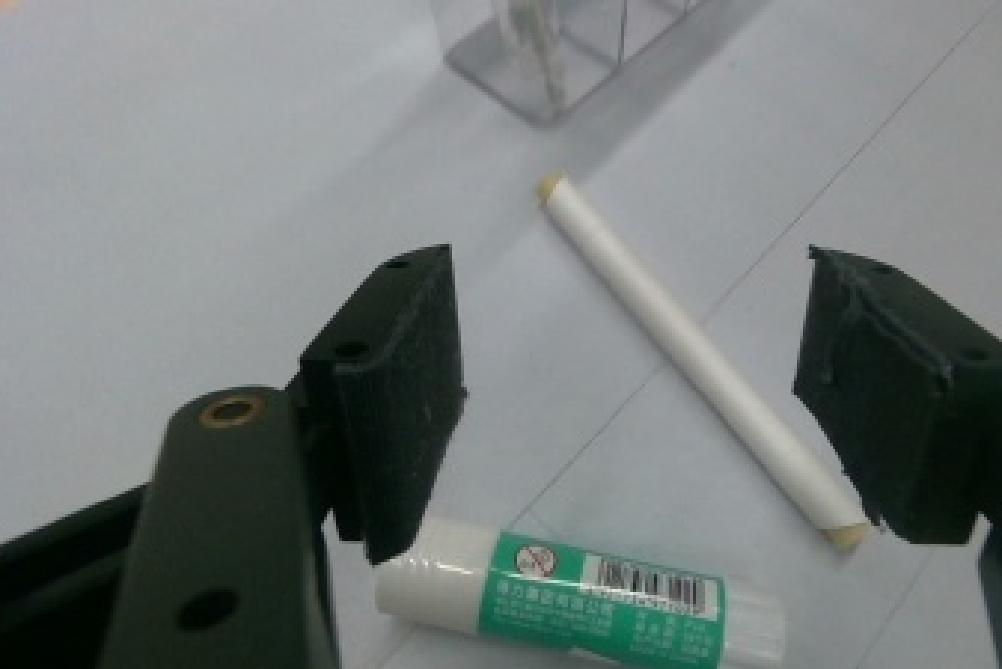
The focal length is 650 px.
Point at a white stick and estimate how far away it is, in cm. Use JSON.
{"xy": [685, 358], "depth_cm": 19.4}
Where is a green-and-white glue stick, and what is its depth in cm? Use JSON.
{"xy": [584, 605], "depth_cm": 15.0}
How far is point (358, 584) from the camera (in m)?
0.174
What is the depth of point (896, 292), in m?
0.094
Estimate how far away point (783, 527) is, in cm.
18.2
